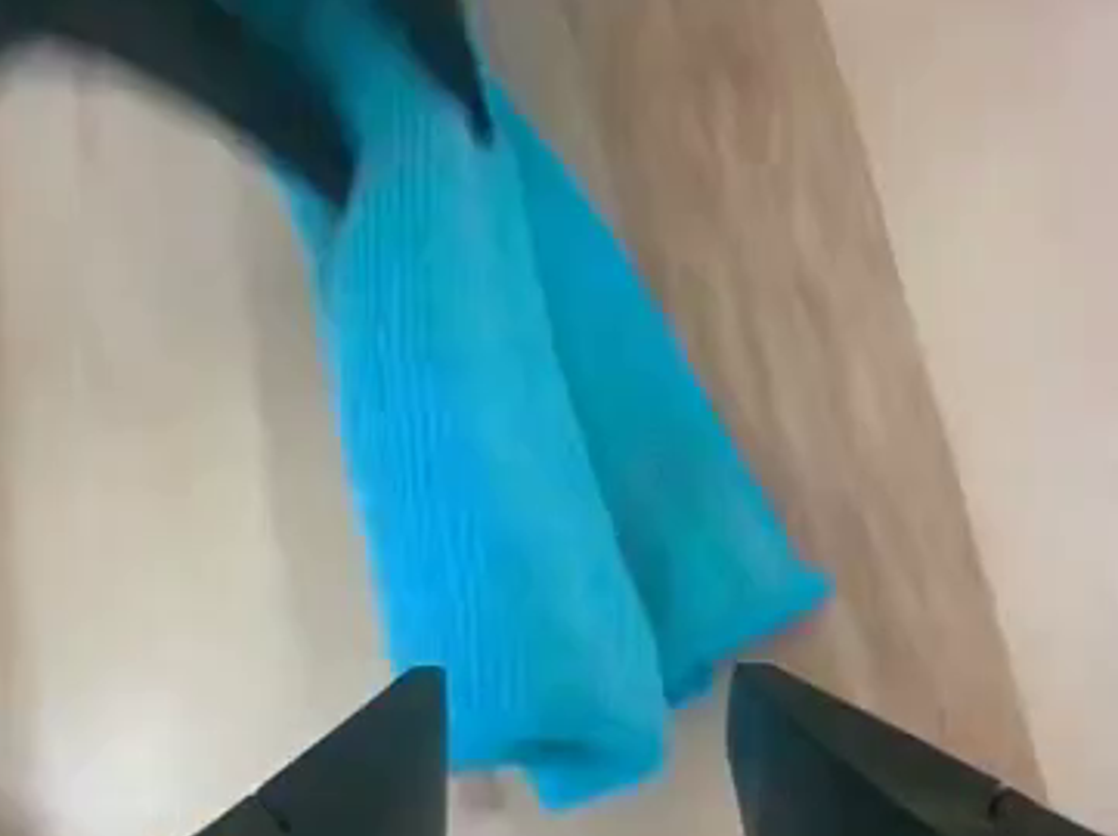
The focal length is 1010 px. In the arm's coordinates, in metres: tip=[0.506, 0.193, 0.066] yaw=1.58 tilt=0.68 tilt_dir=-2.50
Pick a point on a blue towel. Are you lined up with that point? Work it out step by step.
Blue towel: pixel (500, 348)
Where the gripper would land if it went straight down: (729, 697)
Offset right in the image ≈ -0.027 m
Offset up in the image ≈ 0.054 m
Image right, in the arm's axes = (cos(yaw), sin(yaw)) = (cos(1.58), sin(1.58)) = (-0.009, 1.000)
Image up, in the arm's axes = (-sin(yaw), cos(yaw)) = (-1.000, -0.009)
Move = offset right * image right + offset up * image up = -0.027 * (-0.009, 1.000) + 0.054 * (-1.000, -0.009) = (-0.054, -0.027) m
New position = tip + move = (0.506, 0.193) + (-0.054, -0.027) = (0.452, 0.166) m
Length of the move = sqrt((-0.054)^2 + (-0.027)^2) = 0.060 m
Lined up (within 0.02 m)? 0.060 >= 0.02, so no
